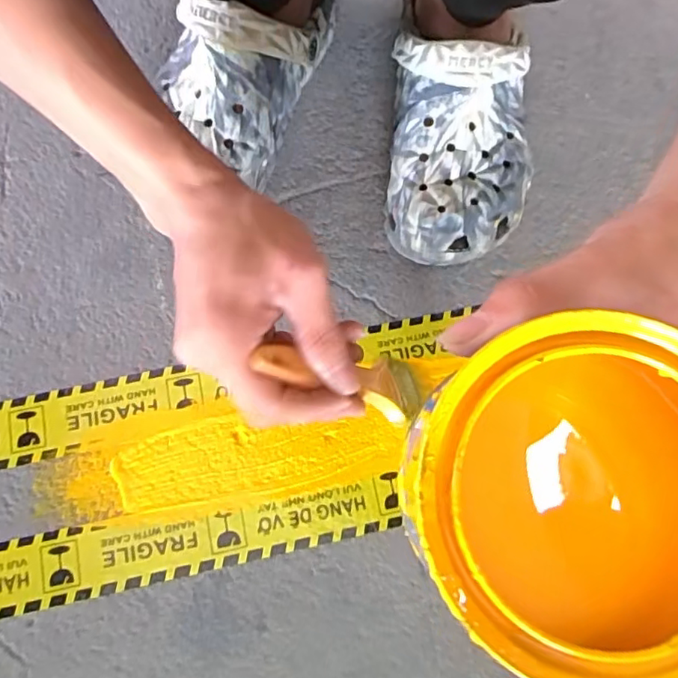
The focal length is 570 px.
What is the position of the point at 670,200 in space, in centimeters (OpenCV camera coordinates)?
(12.0, -5.0, 20.7)

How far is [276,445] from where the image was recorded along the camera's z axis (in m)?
0.399

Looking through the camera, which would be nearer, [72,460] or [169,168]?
[169,168]

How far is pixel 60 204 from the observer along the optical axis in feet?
1.461

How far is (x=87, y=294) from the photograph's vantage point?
16.78 inches

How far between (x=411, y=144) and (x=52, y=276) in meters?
0.284

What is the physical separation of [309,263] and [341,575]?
225 mm

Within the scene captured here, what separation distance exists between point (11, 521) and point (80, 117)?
0.274 meters

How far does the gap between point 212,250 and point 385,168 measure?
24.7 cm

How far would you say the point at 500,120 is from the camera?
1.367 ft

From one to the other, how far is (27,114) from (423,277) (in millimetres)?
347

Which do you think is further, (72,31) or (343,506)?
(343,506)

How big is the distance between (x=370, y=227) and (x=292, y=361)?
0.211 metres

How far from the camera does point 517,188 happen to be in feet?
1.370

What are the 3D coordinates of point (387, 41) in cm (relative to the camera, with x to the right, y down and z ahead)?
(4.2, -25.7, 49.2)

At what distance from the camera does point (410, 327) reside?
428 millimetres

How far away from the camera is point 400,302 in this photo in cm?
43.4

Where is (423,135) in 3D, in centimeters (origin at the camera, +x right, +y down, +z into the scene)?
(6.0, -14.4, 40.5)

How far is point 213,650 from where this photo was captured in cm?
36.5

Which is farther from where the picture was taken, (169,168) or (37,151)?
(37,151)

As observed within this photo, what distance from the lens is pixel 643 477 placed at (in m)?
0.227

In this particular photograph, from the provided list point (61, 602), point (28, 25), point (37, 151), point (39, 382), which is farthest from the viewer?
point (37, 151)

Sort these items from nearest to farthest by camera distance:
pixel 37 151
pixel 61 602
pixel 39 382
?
pixel 61 602
pixel 39 382
pixel 37 151
